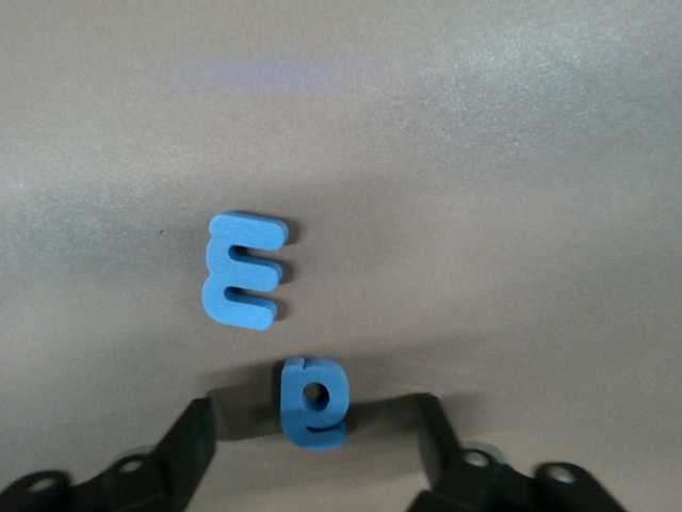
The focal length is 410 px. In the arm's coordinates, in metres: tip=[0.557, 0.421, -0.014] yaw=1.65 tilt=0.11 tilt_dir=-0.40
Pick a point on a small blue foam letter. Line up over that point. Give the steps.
Small blue foam letter: at (313, 402)
Where the gripper would land: (316, 407)
Gap right in the picture ≈ 0.001 m
Gap up in the picture ≈ 0.012 m
Picture right, in the arm's axes = (cos(yaw), sin(yaw)) = (cos(1.65), sin(1.65)) = (-0.079, 0.997)
Picture up, in the arm's axes = (-sin(yaw), cos(yaw)) = (-0.997, -0.079)
Move = gap right × picture right + gap up × picture up = 0.001 × (-0.079, 0.997) + 0.012 × (-0.997, -0.079) = (-0.012, 0.000) m
New position = tip + move = (0.557, 0.421) + (-0.012, 0.000) = (0.545, 0.421) m
Distance to move = √((-0.012)² + 0.000²) = 0.012 m
Lined up before the move (within 0.02 m)? 0.012 < 0.02, so yes
